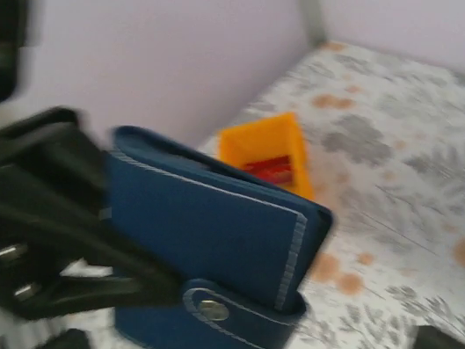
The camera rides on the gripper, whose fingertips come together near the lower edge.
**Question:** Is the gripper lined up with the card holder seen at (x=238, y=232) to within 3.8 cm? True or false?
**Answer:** True

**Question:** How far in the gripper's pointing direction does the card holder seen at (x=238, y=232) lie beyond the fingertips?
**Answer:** 31 mm

